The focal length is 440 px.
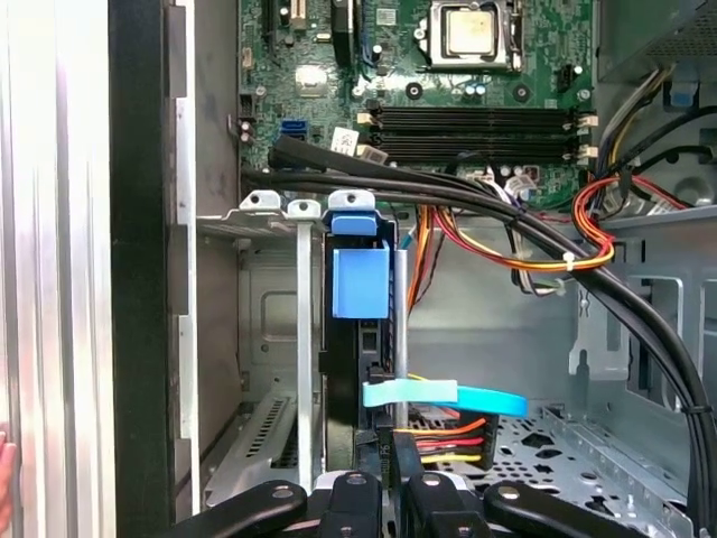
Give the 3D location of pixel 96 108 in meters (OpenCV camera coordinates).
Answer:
(-0.191, -0.121, 0.319)

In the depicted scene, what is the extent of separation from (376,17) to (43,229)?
28.5cm

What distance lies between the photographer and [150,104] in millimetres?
147

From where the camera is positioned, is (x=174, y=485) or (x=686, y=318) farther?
(x=686, y=318)

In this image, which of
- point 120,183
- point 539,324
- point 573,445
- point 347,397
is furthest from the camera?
point 539,324

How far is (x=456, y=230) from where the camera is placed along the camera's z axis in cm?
24.6

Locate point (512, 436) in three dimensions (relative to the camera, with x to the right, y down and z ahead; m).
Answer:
(0.101, 0.106, 0.289)

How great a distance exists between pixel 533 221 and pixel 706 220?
0.078 meters

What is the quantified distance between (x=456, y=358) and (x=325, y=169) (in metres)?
0.172

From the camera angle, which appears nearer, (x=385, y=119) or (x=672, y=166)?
(x=385, y=119)

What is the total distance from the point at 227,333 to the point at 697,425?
0.253m

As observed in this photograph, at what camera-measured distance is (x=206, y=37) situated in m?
0.241

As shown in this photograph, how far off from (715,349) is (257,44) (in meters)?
0.324

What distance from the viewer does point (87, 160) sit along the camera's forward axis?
32.0cm

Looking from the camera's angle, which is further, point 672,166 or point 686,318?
point 672,166

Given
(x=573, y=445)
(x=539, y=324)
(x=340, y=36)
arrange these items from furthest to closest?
1. (x=539, y=324)
2. (x=573, y=445)
3. (x=340, y=36)

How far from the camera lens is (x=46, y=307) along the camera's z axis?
323mm

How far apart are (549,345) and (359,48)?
0.251 m

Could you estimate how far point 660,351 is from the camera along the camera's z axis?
0.205 metres

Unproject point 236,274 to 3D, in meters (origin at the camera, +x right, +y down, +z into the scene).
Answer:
(-0.086, 0.000, 0.314)

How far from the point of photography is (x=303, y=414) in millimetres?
173

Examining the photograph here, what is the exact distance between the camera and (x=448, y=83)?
0.306 m

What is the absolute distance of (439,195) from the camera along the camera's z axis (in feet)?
0.797
